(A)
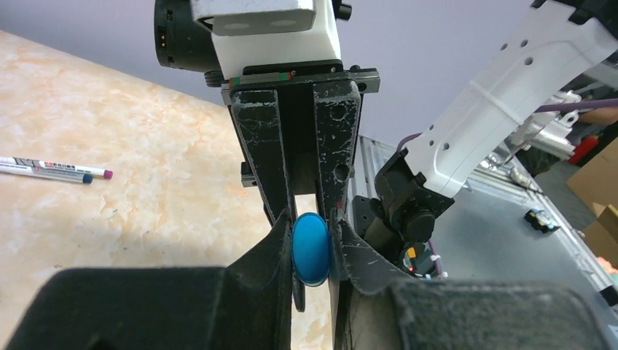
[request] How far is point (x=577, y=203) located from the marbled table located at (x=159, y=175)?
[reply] around 3491 millimetres
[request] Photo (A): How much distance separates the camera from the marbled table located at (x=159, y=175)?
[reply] around 420 millimetres
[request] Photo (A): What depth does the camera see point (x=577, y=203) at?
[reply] around 2780 millimetres
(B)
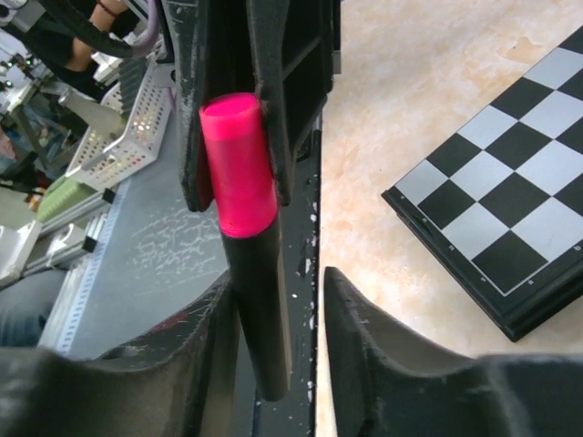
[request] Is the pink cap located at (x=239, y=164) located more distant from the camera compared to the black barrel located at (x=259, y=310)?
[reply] no
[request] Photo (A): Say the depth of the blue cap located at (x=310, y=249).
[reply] around 115 millimetres
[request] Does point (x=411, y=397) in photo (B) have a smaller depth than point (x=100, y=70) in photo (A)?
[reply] yes
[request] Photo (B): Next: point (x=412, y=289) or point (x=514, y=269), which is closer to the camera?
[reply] point (x=514, y=269)
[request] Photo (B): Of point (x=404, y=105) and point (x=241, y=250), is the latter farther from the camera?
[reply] no
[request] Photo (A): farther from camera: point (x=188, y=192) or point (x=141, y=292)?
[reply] point (x=188, y=192)
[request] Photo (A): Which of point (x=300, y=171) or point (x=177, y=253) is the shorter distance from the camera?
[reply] point (x=300, y=171)
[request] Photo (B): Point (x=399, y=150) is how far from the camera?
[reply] around 432 millimetres
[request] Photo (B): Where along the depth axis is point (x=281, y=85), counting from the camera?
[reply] around 98 millimetres
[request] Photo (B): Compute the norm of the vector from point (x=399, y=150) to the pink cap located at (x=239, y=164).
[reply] around 368 millimetres
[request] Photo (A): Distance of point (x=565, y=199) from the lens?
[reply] around 2764 millimetres
